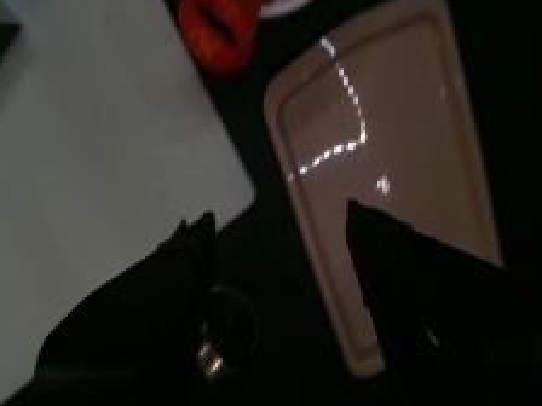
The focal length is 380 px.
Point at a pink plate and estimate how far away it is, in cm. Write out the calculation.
Pixel: (383, 141)
Edge pixels: (297, 213), (479, 155)
Apparent size = sqrt((479 - 297)^2 + (213 - 155)^2) = 191 px
Real size: about 14.2 cm
Depth = focal length * real size / apparent size = 380 * 14.2 / 191 = 28.3 cm
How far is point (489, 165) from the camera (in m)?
0.294
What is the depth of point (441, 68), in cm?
27.2
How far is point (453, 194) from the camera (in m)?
0.296
